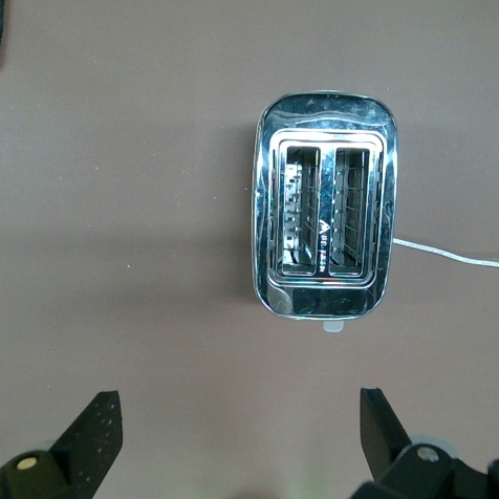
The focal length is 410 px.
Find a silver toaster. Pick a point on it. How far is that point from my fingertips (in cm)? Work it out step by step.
Where the fingertips would meet: pixel (240, 396), depth: about 16.4 cm
Silver toaster: pixel (326, 145), depth: about 42.9 cm
Ahead = object depth - fingertip depth = 42.9 - 16.4 = 26.5 cm
Right of the fingertips: about 7.3 cm
Down from the fingertips: about -17.0 cm
Distance = sqrt(ahead^2 + right^2 + down^2) = sqrt(26.5^2 + 7.3^2 + (-17.0)^2) = 32.3 cm
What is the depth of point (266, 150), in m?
0.430
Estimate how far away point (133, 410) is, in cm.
67.6
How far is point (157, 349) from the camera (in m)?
0.658
